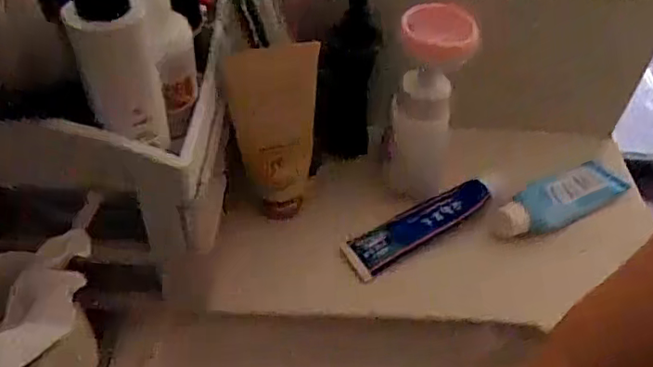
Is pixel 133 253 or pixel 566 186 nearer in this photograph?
pixel 133 253

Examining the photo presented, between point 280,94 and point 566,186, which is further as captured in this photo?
point 566,186

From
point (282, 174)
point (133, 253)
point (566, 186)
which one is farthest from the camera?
point (566, 186)

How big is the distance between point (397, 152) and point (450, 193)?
0.234 feet

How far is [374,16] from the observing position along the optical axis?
1.622 feet

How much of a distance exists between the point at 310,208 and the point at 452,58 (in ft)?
0.613

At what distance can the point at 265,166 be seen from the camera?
19.34 inches

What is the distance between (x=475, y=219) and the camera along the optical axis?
0.521 meters

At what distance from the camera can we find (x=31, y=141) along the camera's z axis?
332 millimetres

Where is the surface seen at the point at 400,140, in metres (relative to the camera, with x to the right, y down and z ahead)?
(0.074, -0.043, 0.571)

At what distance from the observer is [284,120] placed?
469 mm

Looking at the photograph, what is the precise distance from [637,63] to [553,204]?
0.590 ft

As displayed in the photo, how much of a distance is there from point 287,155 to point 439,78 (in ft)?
0.490

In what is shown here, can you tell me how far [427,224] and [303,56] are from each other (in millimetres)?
196

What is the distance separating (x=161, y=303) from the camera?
17.04 inches

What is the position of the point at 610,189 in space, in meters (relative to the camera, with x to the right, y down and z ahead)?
(0.280, 0.006, 0.558)

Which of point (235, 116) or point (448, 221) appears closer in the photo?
point (235, 116)

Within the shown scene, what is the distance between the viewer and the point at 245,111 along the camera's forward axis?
17.77 inches

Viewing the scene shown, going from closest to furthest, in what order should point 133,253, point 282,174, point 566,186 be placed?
point 133,253
point 282,174
point 566,186

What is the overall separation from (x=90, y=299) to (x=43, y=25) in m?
0.191

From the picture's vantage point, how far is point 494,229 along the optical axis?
51.6cm

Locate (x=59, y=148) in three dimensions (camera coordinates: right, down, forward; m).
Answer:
(-0.159, -0.021, 0.339)

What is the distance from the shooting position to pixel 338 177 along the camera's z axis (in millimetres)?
543
